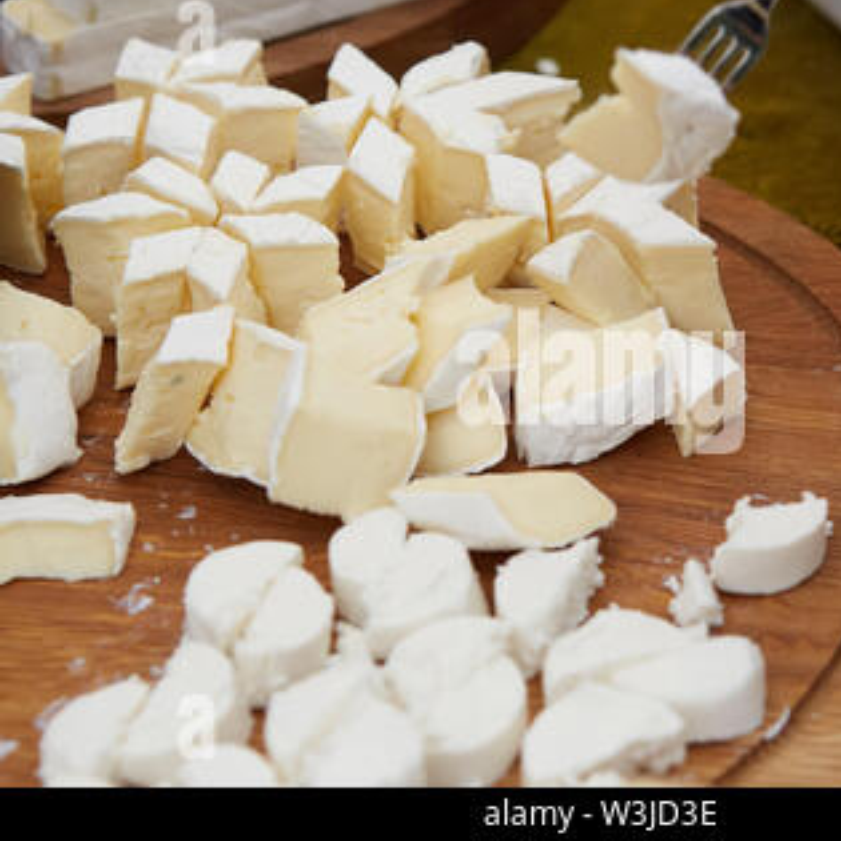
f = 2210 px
[INFO] the cheese cube at (x=508, y=508) longest dimension (centimetres): 4.8
[INFO] distance from camera to the cheese cube at (x=508, y=508) (centimetres): 47.7
